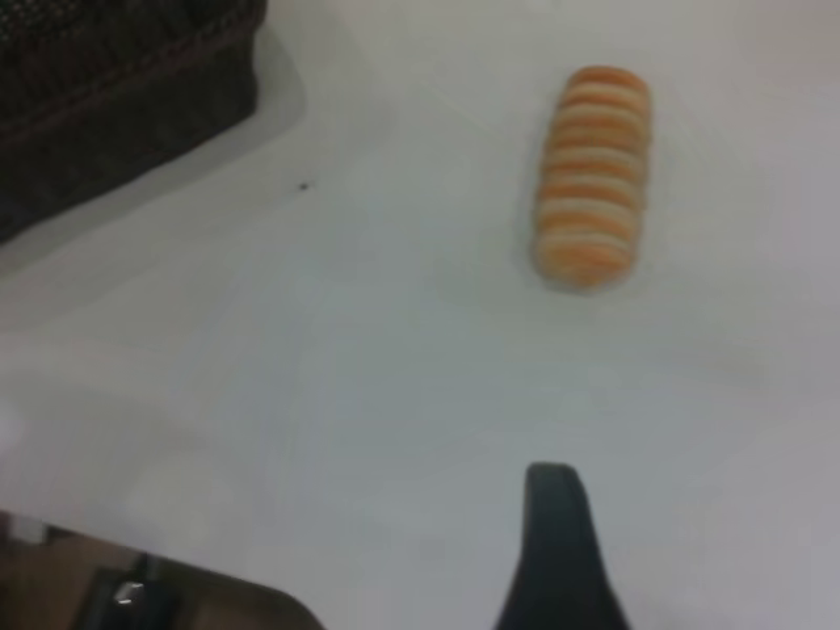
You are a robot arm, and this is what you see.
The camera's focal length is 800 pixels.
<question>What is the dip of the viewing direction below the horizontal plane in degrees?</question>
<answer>roughly 66°</answer>
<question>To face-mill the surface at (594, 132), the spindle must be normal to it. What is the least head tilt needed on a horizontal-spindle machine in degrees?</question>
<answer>roughly 81°</answer>
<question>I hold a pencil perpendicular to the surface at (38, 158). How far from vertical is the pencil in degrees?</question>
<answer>roughly 82°</answer>
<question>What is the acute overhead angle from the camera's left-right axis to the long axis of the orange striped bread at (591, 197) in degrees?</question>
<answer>roughly 81°</answer>
